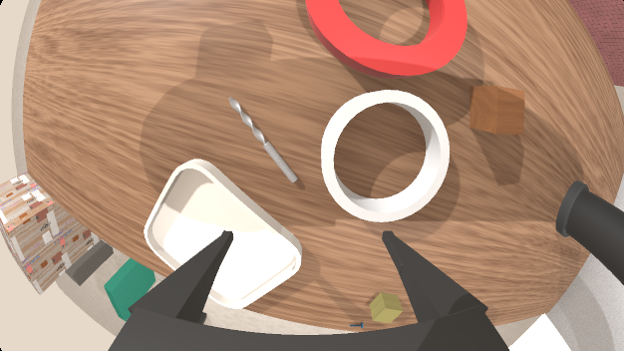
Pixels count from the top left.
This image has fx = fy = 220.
Which is at a greater distance from the camera, the point at (317, 131) or the cube seen at (385, 307)?
[A] the point at (317, 131) [B] the cube seen at (385, 307)
Answer: [B] the cube seen at (385, 307)
Is the camera closer to the tray seen at (205, 219) than to the point at (335, 65)?
[A] No [B] Yes
Answer: [A] No
Which one is more in the foreground, the point at (485, 129) or the point at (402, 291)?
[A] the point at (485, 129) [B] the point at (402, 291)
Answer: [A] the point at (485, 129)
Quick one: depth of the point at (154, 85)?
[A] 14.7 cm [B] 23.1 cm
Answer: [A] 14.7 cm
Guess how far the point at (166, 24) is from the lens.
[A] 36.4 cm [B] 61.0 cm [C] 12.9 cm [D] 21.7 cm
Answer: [C] 12.9 cm
From the cube seen at (385, 307), how far is the point at (335, 65)?
[A] 12.1 cm [B] 22.2 cm
Answer: [B] 22.2 cm
How far is the point at (506, 213) from where the picture was taken?
[A] 17.6 cm [B] 8.6 cm
Answer: [A] 17.6 cm
Tell me how far it is between the point at (166, 24) and the tray seen at (205, 219).
[A] 17.8 cm [B] 8.2 cm [C] 3.8 cm [D] 38.8 cm
Answer: [A] 17.8 cm
